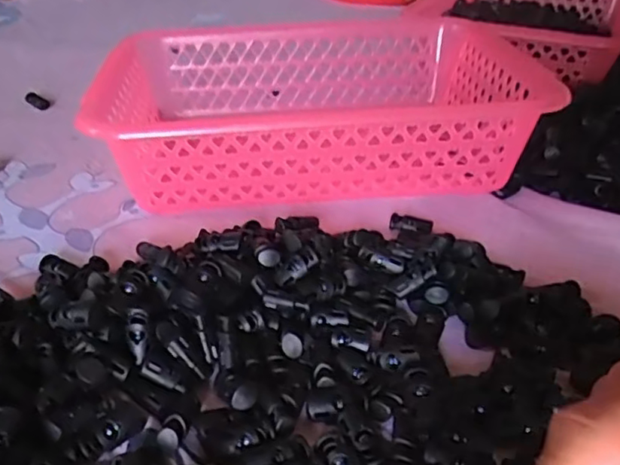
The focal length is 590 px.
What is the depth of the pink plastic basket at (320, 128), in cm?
45.4
